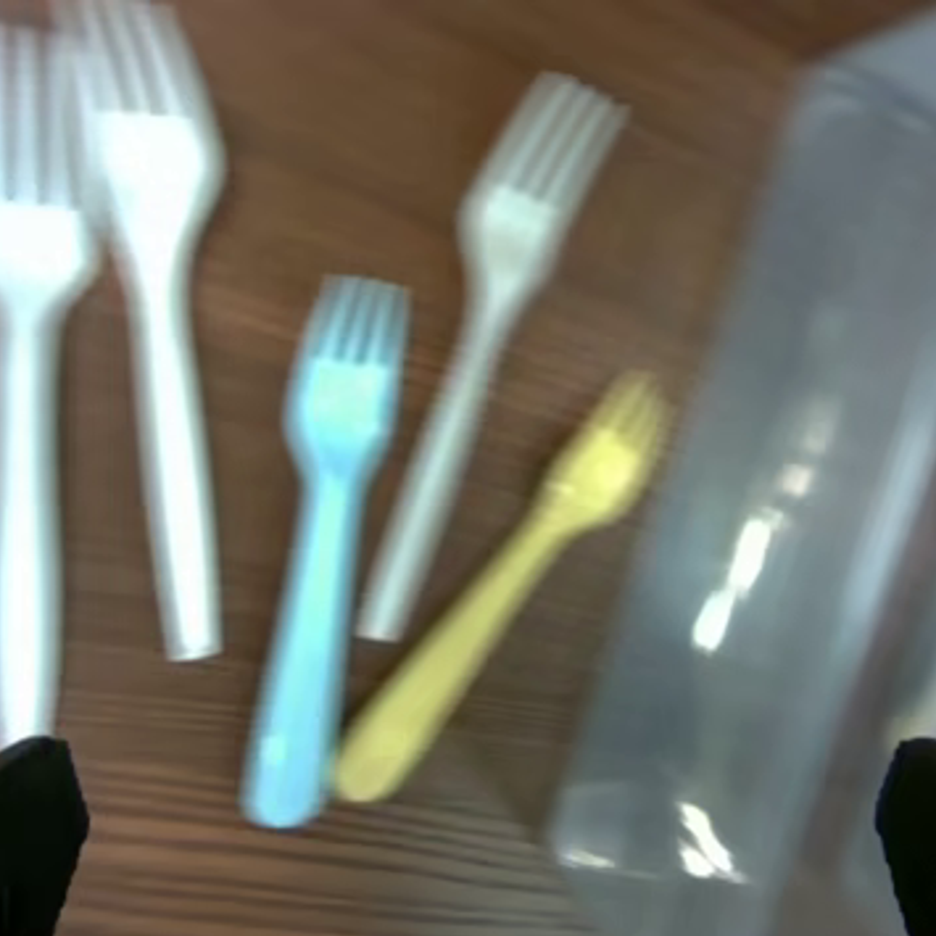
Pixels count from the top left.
**Question:** Was the camera aimed too far right to have the white fork at (22,249) centred?
A: yes
B: no
**Answer:** A: yes

**Question:** In the camera's view, should the gripper head left or right to get from the white fork at (22,249) to the light blue fork at (344,386)?
A: right
B: left
**Answer:** A: right

